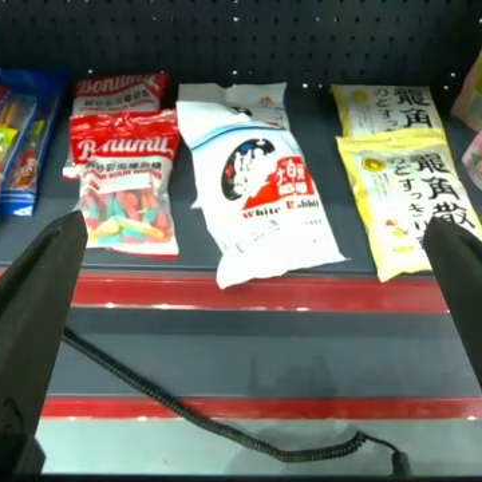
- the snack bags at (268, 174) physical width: 11.7 centimetres
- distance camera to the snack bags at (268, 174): 45.2 centimetres
